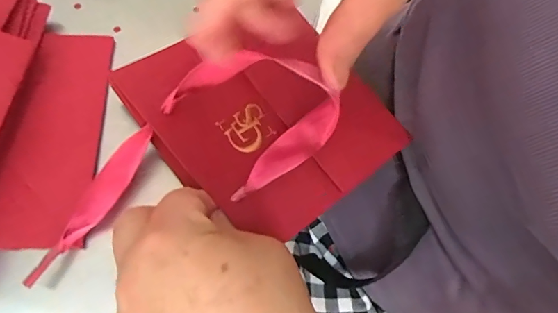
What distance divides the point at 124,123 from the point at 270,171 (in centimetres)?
10.1

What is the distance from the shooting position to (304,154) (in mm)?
225

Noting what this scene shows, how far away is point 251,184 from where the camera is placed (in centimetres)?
21.7

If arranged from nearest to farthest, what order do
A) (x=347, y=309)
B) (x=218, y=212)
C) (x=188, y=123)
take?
1. (x=218, y=212)
2. (x=188, y=123)
3. (x=347, y=309)

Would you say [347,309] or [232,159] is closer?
[232,159]

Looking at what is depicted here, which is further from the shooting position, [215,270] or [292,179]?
[292,179]

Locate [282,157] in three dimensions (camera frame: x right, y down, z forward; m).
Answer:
(0.002, 0.000, 0.223)

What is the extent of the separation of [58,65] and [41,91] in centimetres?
2.1

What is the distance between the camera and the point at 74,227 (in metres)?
0.210

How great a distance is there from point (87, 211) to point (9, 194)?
0.045 metres

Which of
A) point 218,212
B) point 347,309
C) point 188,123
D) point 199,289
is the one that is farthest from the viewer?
point 347,309

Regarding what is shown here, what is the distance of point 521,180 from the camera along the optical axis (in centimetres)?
20.8

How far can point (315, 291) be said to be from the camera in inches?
14.41

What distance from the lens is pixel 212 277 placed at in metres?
0.140

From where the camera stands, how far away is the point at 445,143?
0.226m

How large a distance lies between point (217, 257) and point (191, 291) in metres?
0.015

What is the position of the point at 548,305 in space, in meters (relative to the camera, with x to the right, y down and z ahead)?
(0.150, 0.084, 0.222)

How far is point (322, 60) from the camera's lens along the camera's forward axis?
0.189 m

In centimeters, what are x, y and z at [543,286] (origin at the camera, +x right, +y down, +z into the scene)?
(14.4, 7.1, 21.7)

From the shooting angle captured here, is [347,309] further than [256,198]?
Yes

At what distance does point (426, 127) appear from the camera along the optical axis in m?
0.232

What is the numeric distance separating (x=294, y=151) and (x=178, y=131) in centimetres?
6.9

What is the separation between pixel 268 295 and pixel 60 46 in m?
0.217
